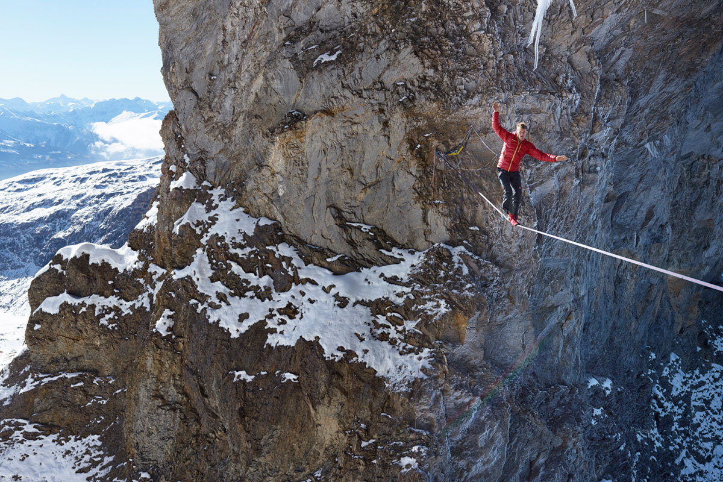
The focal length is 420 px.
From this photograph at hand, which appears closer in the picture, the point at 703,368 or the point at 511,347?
the point at 511,347

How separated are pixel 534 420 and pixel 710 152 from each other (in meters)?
16.9

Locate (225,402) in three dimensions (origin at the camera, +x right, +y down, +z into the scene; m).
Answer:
(-4.28, 5.05, 13.23)

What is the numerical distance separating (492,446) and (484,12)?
12482 millimetres

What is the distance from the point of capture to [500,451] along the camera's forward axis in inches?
469

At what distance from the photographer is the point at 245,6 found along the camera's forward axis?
49.8 ft

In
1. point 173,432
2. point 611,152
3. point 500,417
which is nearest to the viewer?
point 500,417

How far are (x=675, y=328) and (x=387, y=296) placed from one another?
63.6 feet

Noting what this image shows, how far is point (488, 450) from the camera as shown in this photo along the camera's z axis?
1159cm

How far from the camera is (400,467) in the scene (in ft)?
35.6

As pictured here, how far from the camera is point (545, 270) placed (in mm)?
14719

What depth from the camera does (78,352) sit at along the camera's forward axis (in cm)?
1616

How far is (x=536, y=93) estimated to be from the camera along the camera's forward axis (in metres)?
12.4

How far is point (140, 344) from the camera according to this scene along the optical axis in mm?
15227

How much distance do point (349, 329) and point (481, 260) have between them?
4422 mm

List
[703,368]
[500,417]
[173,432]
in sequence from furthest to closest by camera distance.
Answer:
1. [703,368]
2. [173,432]
3. [500,417]

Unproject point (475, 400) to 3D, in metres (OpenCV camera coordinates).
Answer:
(3.12, 4.37, 11.59)

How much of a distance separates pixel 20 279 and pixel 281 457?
85593 mm

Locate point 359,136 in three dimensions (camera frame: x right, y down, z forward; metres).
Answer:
(-0.07, -3.35, 13.52)

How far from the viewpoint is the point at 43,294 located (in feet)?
54.0

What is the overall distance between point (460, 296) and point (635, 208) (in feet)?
39.5

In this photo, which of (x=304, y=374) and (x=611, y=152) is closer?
(x=304, y=374)

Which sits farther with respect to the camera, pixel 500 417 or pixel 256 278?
pixel 256 278
